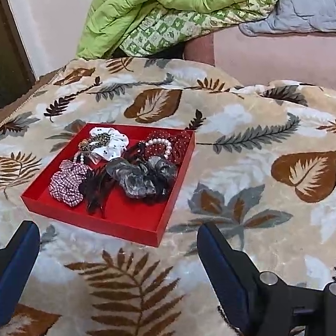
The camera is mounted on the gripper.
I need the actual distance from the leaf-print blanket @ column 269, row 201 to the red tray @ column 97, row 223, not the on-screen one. 25.4 centimetres.
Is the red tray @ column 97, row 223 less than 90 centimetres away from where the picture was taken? Yes.
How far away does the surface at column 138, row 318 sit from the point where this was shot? 25.6 centimetres.
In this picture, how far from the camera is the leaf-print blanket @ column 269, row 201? 37.0 centimetres.
